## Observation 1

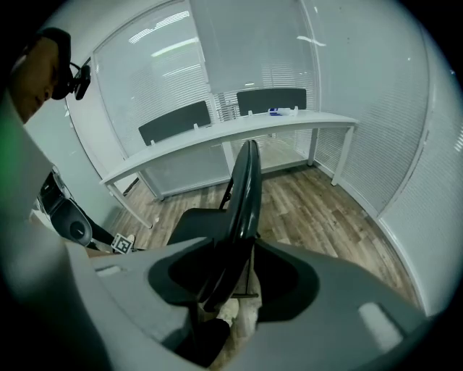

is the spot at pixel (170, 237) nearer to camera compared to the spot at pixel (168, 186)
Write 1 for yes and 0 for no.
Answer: 1
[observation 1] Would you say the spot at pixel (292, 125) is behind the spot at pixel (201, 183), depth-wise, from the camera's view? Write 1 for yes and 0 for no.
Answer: 0
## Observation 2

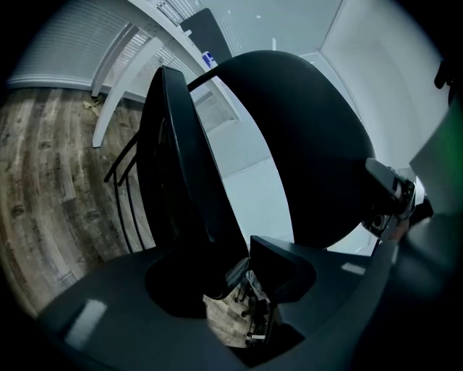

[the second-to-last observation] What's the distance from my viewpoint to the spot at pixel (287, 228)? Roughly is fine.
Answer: 32 inches
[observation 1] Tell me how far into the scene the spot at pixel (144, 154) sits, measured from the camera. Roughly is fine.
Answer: 28 inches
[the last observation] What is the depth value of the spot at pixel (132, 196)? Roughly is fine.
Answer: 22 inches
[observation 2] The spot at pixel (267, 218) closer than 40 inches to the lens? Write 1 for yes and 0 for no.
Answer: 0
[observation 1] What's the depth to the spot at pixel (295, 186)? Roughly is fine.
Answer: 45 inches
